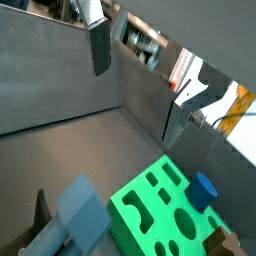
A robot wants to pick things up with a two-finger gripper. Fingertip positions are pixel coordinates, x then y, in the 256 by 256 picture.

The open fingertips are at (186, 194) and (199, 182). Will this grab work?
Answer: Yes

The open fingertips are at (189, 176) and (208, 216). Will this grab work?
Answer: Yes

